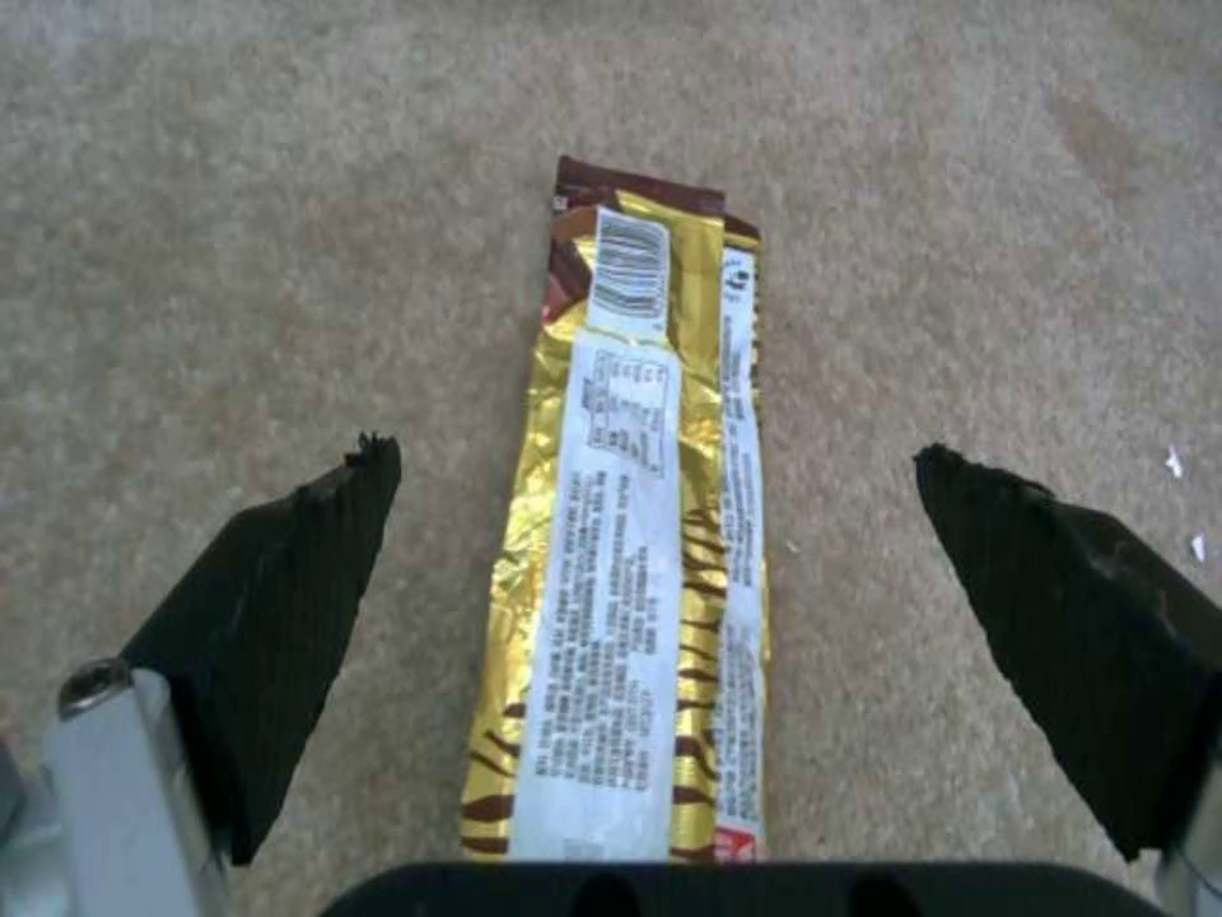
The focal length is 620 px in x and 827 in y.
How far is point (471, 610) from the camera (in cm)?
15.8
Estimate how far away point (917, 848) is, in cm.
16.0
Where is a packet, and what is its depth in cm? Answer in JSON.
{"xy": [592, 734], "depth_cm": 14.1}
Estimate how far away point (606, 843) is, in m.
0.133
